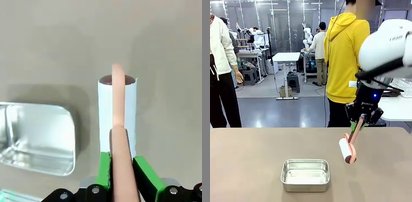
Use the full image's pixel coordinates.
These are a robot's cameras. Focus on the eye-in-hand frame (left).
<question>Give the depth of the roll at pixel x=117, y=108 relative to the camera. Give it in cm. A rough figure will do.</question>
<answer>Estimated at 18 cm.</answer>
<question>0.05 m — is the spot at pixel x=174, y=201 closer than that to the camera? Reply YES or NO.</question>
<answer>NO</answer>
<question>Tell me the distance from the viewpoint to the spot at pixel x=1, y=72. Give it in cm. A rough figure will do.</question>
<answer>The camera is 39 cm from the spot at pixel x=1, y=72.</answer>
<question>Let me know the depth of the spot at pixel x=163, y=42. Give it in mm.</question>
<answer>It's 320 mm away.</answer>
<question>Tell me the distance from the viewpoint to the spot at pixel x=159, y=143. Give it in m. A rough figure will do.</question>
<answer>That's 0.36 m.</answer>
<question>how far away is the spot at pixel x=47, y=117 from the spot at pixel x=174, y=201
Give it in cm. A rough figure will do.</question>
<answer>33 cm</answer>
